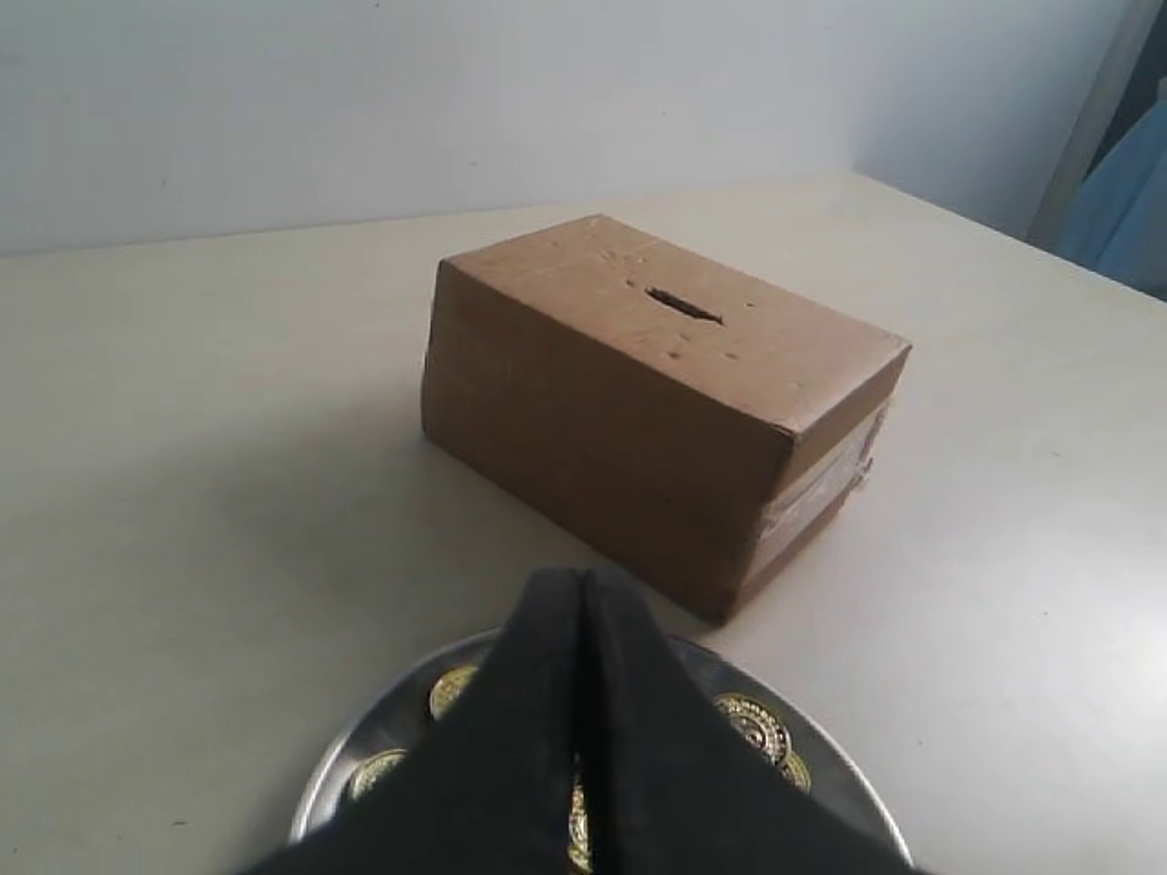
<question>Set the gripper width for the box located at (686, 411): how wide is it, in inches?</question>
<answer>8.9 in.</answer>
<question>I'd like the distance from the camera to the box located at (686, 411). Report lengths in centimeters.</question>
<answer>37.1 cm.</answer>
